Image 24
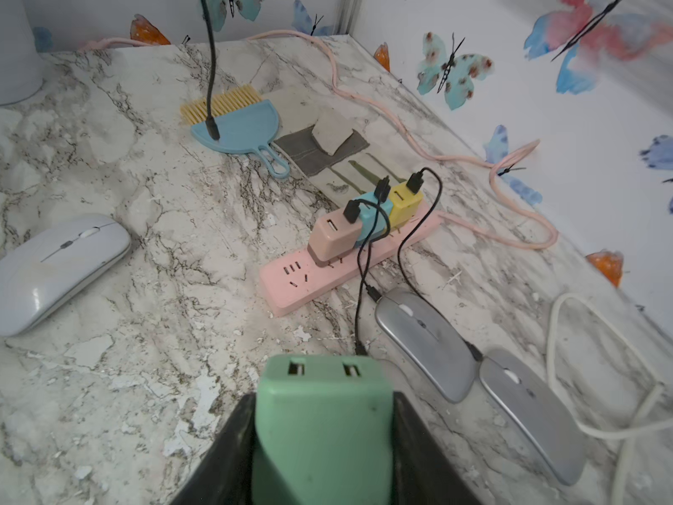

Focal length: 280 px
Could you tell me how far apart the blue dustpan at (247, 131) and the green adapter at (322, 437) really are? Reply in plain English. Approximately 36.9 centimetres.
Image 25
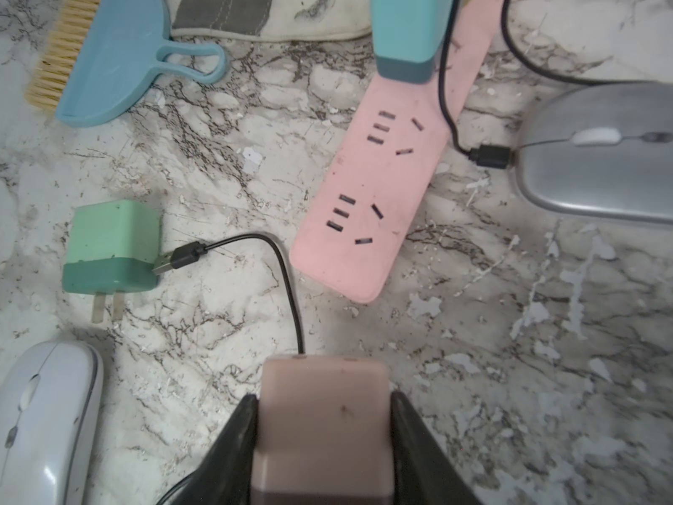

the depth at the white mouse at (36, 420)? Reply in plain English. It's 12.8 centimetres away.
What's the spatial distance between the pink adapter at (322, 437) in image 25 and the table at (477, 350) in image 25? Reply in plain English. Around 8.8 centimetres.
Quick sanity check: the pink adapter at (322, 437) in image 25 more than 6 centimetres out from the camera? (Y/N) Y
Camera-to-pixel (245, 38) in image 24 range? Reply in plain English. The depth is 55.7 centimetres.
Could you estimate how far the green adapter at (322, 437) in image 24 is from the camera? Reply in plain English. I'd say 7.5 centimetres.
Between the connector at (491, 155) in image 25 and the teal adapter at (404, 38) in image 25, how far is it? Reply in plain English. About 6.9 centimetres, straight-line.
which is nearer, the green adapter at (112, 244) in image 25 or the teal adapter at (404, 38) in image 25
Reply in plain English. The closer one is the teal adapter.
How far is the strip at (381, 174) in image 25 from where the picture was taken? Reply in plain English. The strip at (381, 174) in image 25 sits about 12.8 centimetres away.
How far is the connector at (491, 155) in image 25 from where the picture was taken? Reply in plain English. I'd estimate 14.6 centimetres.
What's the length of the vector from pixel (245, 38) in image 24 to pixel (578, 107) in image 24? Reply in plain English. Around 58.4 centimetres, point to point.
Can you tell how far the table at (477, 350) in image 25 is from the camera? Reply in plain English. Estimated at 13.4 centimetres.
